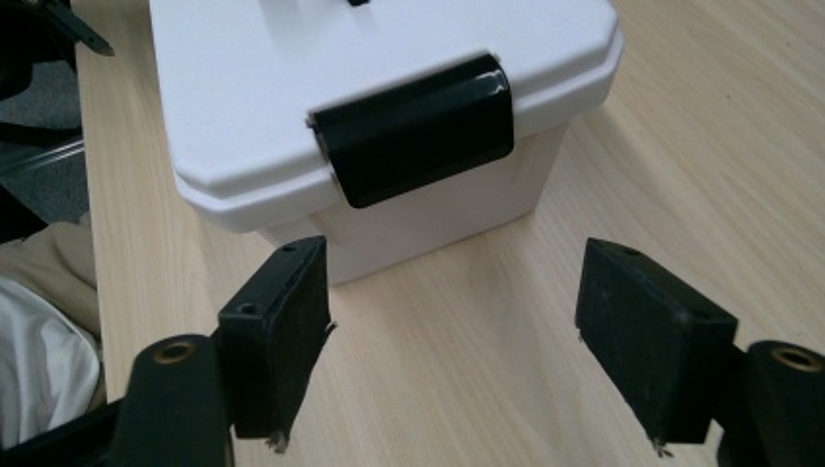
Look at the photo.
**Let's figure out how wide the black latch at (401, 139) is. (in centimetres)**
3.5 centimetres

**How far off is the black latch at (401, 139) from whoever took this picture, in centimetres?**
14.6 centimetres

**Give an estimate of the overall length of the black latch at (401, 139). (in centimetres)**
6.5 centimetres

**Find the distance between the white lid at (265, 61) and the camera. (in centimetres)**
16.0 centimetres

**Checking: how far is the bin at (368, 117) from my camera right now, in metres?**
0.146 metres

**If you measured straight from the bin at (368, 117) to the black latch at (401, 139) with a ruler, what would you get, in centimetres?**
1.4 centimetres

